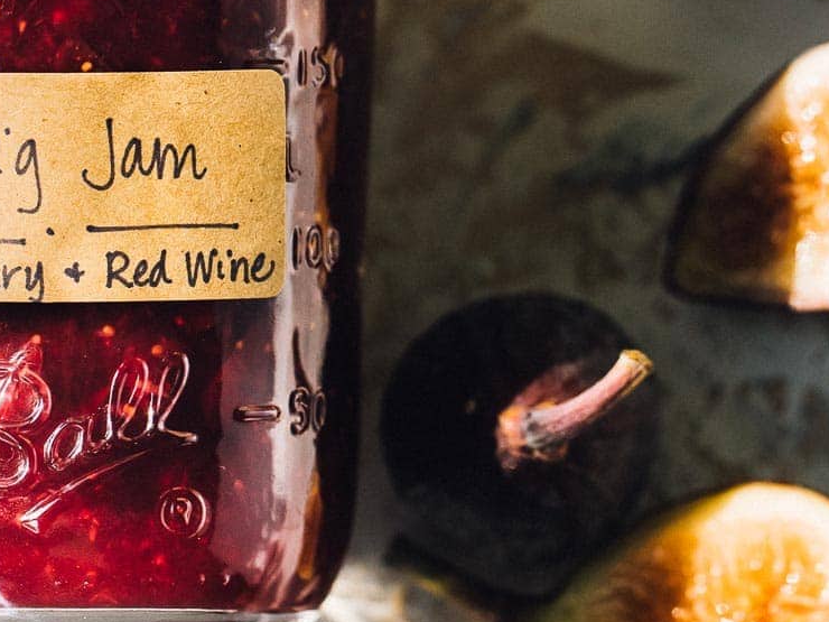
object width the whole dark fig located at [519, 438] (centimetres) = 3.5
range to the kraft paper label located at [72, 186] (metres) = 0.266
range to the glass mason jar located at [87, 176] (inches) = 10.5
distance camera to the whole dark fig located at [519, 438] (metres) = 0.288
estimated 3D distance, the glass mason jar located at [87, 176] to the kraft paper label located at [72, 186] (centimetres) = 0.2
